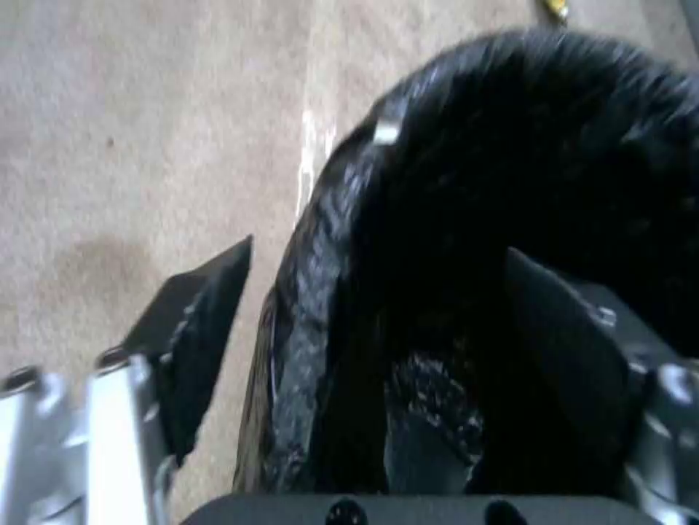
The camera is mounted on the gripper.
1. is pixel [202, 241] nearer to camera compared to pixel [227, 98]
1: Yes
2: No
1: Yes
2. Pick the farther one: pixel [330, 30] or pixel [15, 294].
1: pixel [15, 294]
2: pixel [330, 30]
2: pixel [330, 30]
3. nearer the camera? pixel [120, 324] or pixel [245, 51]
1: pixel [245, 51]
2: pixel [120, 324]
2: pixel [120, 324]
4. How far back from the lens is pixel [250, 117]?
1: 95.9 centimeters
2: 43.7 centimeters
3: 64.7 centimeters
2: 43.7 centimeters
